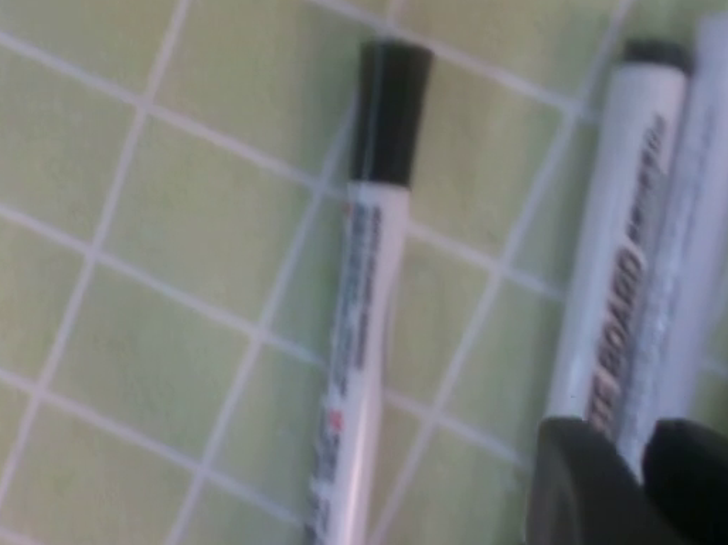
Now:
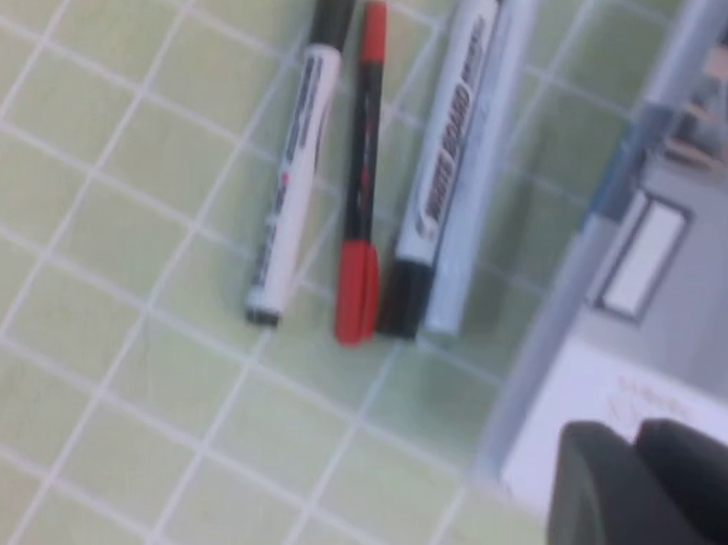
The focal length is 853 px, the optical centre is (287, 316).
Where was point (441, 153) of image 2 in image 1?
[596, 375]
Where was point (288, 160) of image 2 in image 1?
[338, 389]
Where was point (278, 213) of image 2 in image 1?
[330, 479]
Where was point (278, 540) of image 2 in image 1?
out of view
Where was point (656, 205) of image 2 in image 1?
out of view
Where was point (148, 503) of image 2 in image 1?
out of view
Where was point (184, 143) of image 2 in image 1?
[171, 344]
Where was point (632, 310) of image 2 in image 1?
out of view
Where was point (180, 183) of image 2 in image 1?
[172, 407]
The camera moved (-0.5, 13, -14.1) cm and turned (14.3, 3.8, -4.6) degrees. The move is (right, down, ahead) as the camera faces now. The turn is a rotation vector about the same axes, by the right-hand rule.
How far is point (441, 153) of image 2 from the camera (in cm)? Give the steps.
Match in image 1: (596, 375)
Lens distortion: small
With the camera's turn undone = (596, 375) rotated by (-14.3, -3.8, 4.6) degrees = (533, 617)
Disparity in y = 617 - 153 = 464 px
Pixels from centre = 617 - 316 = 301 px
Depth = (focal length * move down - pixels from centre * move ahead) / disparity = (853 * 13 - 301 * (-14.1)) / 464 = (11089 - (-4244.1)) / 464 = 15333.1 / 464 = 33.0 cm
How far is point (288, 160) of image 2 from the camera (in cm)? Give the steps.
Match in image 1: (338, 389)
Lens distortion: small
With the camera's turn undone = (338, 389) rotated by (-14.3, -3.8, 4.6) degrees = (267, 614)
Disparity in y = 614 - 160 = 454 px
Pixels from centre = 614 - 316 = 298 px
Depth = (focal length * move down - pixels from centre * move ahead) / disparity = (853 * 13 - 298 * (-14.1)) / 454 = (11089 - (-4201.8)) / 454 = 15290.8 / 454 = 33.7 cm
